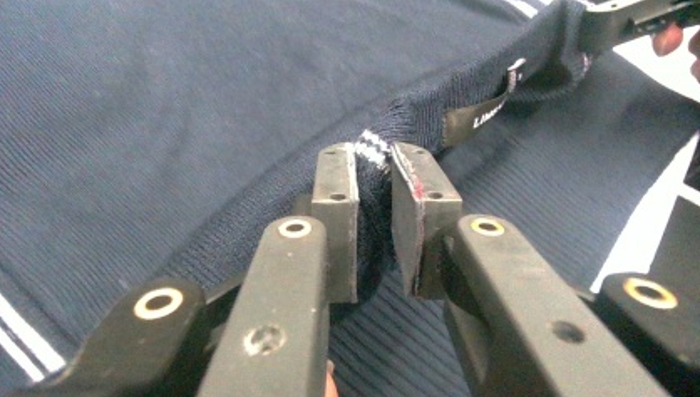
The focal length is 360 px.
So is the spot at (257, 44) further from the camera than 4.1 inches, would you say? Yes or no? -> Yes.
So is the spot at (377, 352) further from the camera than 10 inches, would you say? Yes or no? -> No.
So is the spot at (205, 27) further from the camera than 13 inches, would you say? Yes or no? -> No.
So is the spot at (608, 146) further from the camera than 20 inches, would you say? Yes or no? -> No.
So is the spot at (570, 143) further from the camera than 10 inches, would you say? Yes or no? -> No.
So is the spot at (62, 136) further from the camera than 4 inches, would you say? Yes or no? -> Yes.
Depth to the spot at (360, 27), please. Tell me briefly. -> The spot at (360, 27) sits about 9.8 inches away.
